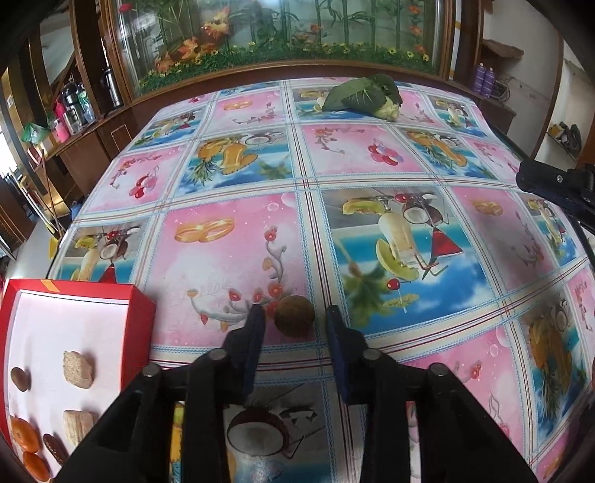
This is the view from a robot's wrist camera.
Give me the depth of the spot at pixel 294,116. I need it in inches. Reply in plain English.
From the lens, the spot at pixel 294,116 is about 12.1 inches away.

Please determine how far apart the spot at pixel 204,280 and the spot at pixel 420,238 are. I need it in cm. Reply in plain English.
Measured point to point, the spot at pixel 204,280 and the spot at pixel 420,238 are 16.5 centimeters apart.

